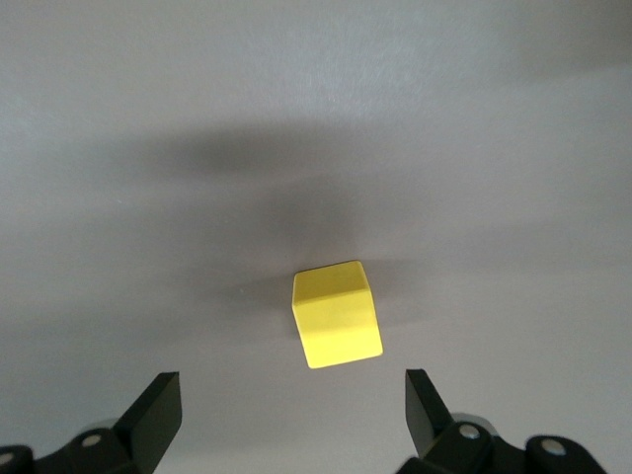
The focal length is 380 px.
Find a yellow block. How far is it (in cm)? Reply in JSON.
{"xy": [332, 300], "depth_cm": 23.1}
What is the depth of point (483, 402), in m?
0.317
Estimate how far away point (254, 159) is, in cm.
25.4
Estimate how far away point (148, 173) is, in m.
0.255
